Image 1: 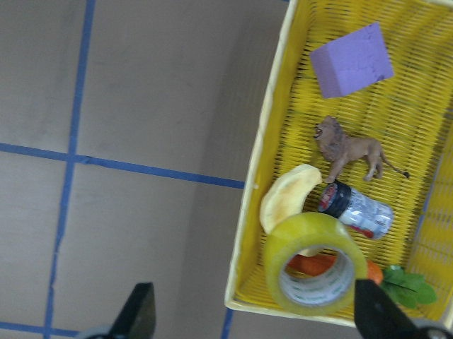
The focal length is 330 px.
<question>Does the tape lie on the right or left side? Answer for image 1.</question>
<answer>right</answer>
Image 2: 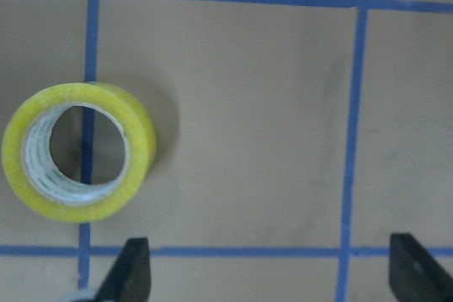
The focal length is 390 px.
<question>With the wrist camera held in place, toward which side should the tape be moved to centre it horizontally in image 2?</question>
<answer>right</answer>
